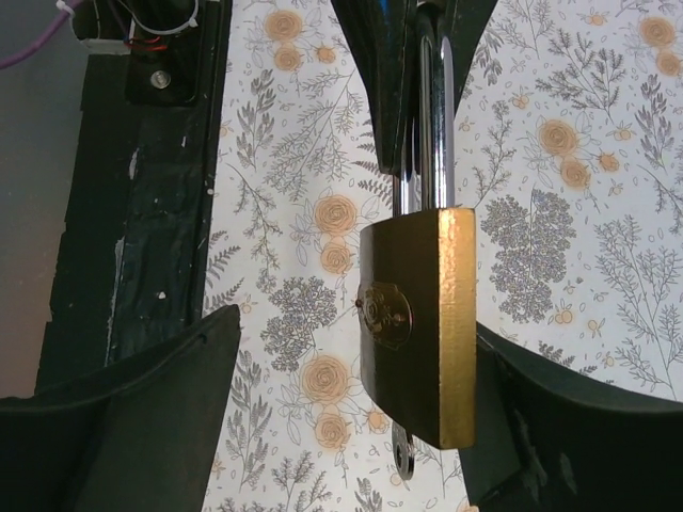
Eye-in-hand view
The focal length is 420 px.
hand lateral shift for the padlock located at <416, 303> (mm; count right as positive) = 18
